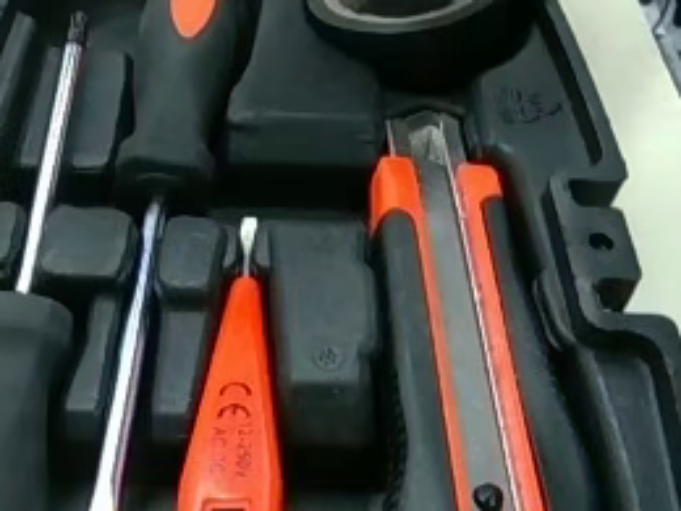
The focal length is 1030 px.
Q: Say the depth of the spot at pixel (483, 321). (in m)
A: 0.194 metres
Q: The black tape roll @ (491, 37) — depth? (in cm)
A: 25.8 centimetres
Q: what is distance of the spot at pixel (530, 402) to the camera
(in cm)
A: 18.5 centimetres
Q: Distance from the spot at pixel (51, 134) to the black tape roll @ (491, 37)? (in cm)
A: 11.1 centimetres
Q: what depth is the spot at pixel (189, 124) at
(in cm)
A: 22.3 centimetres
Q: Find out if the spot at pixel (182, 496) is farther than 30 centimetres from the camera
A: no
